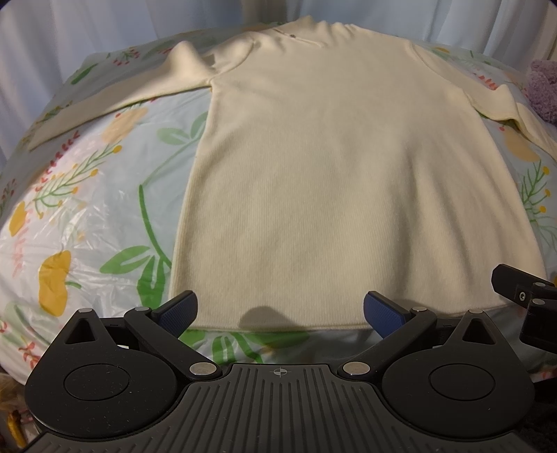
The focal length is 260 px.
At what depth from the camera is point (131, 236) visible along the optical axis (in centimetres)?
22.1

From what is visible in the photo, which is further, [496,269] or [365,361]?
[496,269]

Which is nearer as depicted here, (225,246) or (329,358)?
(329,358)

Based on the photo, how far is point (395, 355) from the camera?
0.217ft

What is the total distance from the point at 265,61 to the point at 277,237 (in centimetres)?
30.0

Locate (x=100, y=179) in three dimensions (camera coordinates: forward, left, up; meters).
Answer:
(0.256, 0.215, 0.061)

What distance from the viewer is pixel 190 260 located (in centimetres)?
20.3

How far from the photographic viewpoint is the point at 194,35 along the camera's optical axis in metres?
0.43

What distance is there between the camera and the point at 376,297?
0.13m

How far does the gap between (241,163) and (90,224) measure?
17.8cm

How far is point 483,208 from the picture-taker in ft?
0.69

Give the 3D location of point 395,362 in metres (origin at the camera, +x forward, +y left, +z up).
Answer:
(0.060, -0.032, -0.037)

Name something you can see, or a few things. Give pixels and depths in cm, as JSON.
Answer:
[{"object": "cream knit sweater", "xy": [348, 174], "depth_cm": 23.2}, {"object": "floral plastic-covered bed", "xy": [87, 215], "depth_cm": 23.3}]

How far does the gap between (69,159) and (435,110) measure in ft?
1.74

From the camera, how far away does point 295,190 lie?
0.746ft

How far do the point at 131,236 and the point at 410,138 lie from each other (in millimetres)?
308

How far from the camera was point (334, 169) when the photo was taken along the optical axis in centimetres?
23.6
